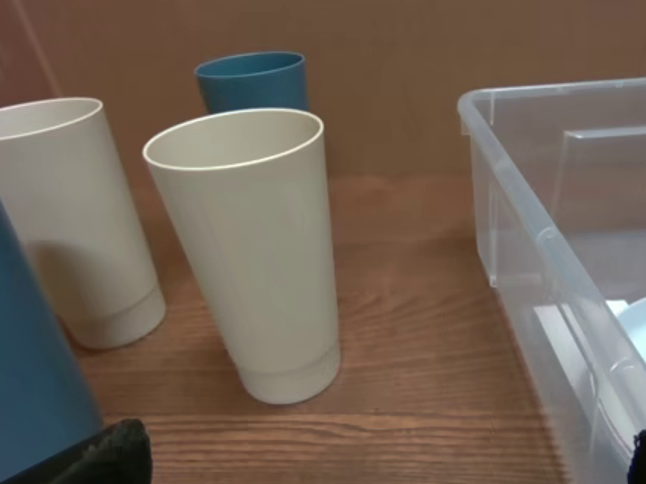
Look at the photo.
Q: If your eyes travel up the frame, which of the beige cup at 257,268 or the blue cup at 2,400 is the final one they meet? Return JSON.
A: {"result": "the beige cup"}
Q: Sorting detections by x ascending, would the blue cup at 2,400 come after or before an object sitting exactly at the image centre? Return JSON.
A: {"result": "before"}
Q: Which appears later when sweeping across the photo from left to right, the beige cup at 257,268 or the blue cup at 2,400? Return JSON.
A: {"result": "the beige cup"}
Q: Ignoring the half of the frame that the part of the container at 640,203 is missing from, which half remains to look at, left or right? Return JSON.
A: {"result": "right"}
Q: Taking x to grow rightward, would the offset dx = x_centre - x_object for the container at 640,203 be negative or positive? Return JSON.
A: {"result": "negative"}
